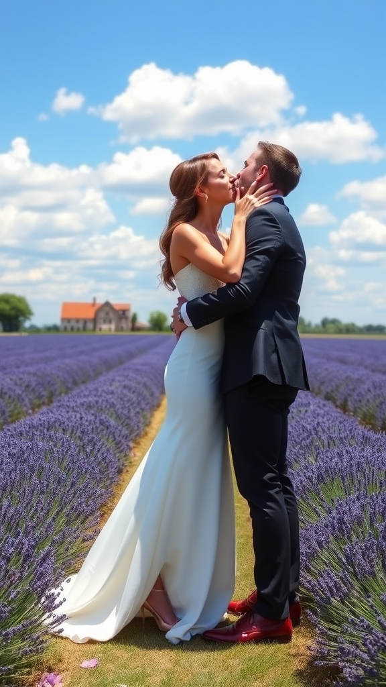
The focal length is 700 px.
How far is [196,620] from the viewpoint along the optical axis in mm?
2725

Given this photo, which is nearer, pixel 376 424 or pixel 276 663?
pixel 276 663

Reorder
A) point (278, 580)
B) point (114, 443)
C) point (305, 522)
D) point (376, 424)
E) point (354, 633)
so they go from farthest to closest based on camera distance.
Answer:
point (376, 424), point (114, 443), point (305, 522), point (278, 580), point (354, 633)

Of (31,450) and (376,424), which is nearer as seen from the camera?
(31,450)

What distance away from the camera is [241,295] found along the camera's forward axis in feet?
8.21

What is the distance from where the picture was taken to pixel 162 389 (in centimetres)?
1209

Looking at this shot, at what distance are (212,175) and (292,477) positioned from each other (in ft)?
5.36

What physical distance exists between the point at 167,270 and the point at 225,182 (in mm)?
438

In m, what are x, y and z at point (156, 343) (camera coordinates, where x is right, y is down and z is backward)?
(-1.65, 0.02, -31.66)

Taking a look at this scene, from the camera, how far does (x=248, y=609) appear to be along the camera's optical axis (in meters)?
2.82

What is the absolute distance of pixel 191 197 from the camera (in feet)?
9.07

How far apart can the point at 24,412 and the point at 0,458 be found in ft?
14.9

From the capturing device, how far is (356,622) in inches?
83.7

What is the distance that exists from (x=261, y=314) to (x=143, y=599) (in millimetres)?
1199

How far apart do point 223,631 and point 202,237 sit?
152 centimetres

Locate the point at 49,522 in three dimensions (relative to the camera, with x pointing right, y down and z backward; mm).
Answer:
(-553, 693, -2709)

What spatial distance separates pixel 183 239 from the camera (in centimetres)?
269

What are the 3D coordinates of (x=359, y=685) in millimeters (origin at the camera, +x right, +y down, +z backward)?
(492, 1011, -2070)

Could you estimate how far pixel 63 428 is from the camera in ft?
14.4

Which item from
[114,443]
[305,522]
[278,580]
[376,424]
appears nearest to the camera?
[278,580]

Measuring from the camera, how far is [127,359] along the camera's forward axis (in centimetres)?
1775

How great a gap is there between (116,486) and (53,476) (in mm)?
2034

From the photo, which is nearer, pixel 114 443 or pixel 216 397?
pixel 216 397
